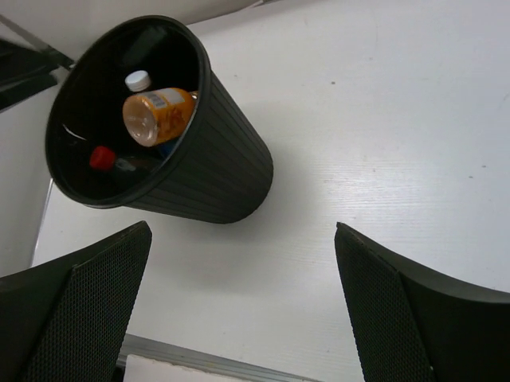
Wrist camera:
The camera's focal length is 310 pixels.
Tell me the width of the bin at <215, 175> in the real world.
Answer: 22 centimetres or so.
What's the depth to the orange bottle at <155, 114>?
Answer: Estimated at 38 centimetres.
